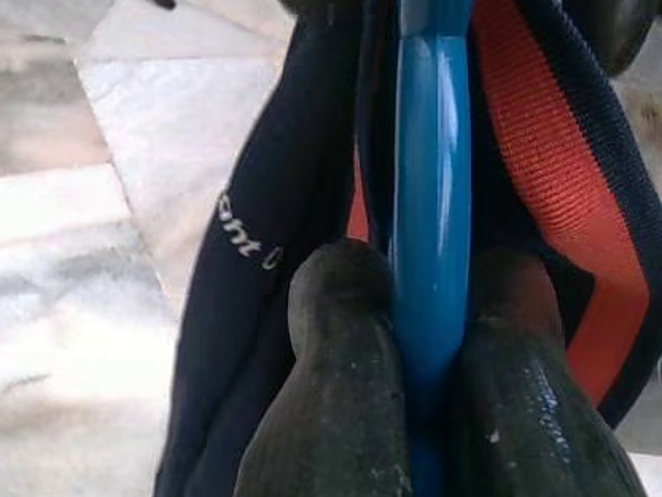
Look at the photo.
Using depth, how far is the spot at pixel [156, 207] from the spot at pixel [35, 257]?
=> 0.183 meters.
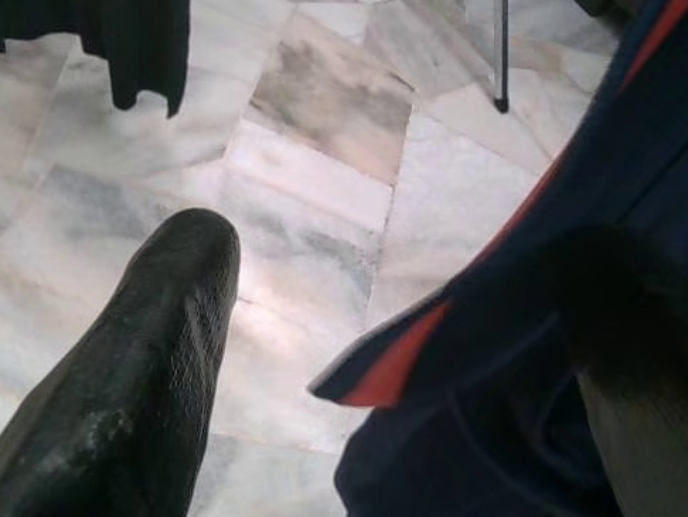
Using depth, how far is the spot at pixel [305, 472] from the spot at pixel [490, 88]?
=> 0.925 meters.
